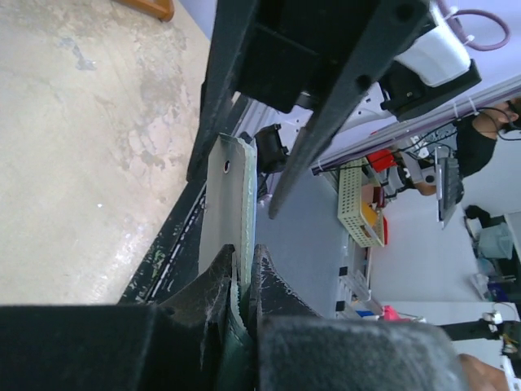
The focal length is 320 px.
[request] What is the projected distance from the fingertips to the mint-green card holder seen at [241, 195] along the approach direction?
[reply] 0.4in
[request] Is the arm lined up on the mint-green card holder seen at [241, 195], give or take 2in?
[reply] Yes
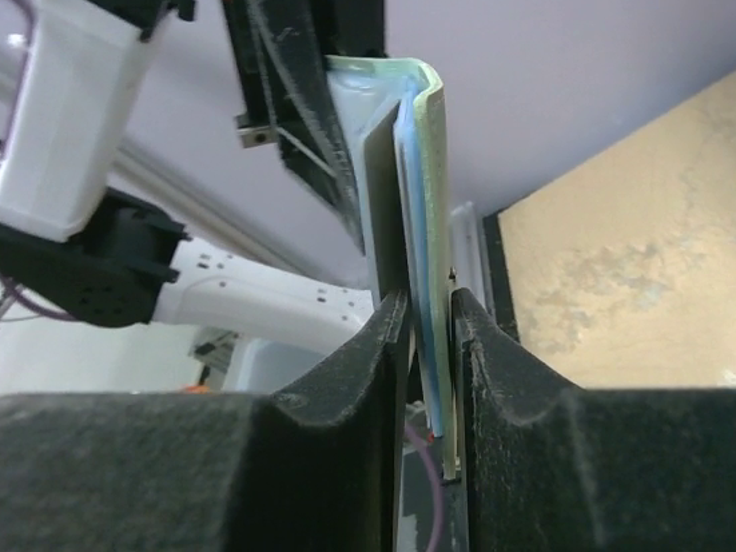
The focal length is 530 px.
[request] What is the projected distance from the fingertips to the green cover seen at [432, 139] along the approach direction?
[reply] 0.7in
[request] Is the arm lined up on the green cover seen at [432, 139], give or take 1in?
[reply] No
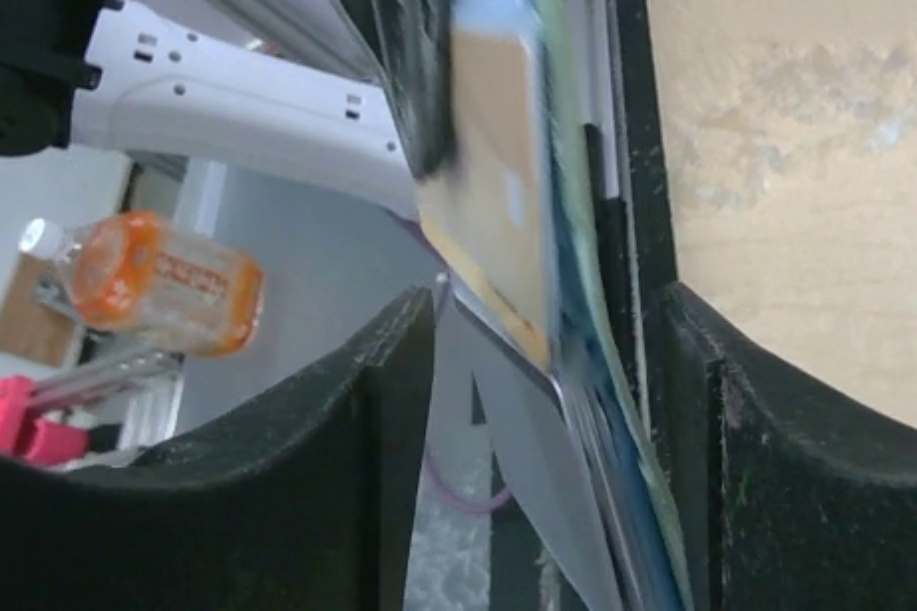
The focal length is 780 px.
[request] What is the projected distance from the fingertips to the tan-orange credit card seen at [492, 192] along the approach direction?
[reply] 0.2in
